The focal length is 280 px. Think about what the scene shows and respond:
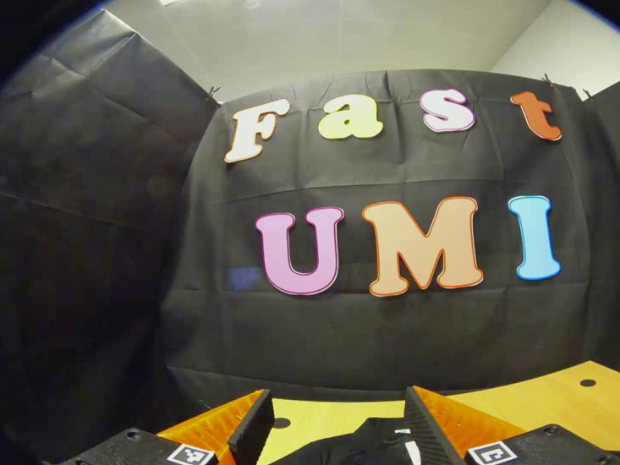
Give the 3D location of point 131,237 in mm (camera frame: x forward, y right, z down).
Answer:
(711, -564, -3)

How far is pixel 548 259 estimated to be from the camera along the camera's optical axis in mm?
555

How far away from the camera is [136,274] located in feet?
2.399

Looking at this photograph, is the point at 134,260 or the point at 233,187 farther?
the point at 233,187

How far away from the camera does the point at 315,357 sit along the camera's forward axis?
74.1 cm

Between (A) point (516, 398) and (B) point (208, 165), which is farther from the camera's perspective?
(B) point (208, 165)

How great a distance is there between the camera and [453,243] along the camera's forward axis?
2.205 ft

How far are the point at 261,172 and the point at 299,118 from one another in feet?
0.920

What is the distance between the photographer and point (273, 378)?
0.764 meters

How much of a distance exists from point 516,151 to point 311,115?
0.743 m

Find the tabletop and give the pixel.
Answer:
[561, 404]

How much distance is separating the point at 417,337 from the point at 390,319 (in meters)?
0.101

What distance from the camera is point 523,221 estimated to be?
1.982ft

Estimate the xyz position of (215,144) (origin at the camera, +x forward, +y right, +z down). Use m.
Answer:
(1.056, -0.413, -0.435)

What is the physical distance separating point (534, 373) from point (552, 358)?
0.080 meters

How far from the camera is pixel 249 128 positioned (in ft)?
3.395

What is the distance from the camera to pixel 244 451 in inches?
2.89

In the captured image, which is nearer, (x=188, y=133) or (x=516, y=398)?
(x=516, y=398)
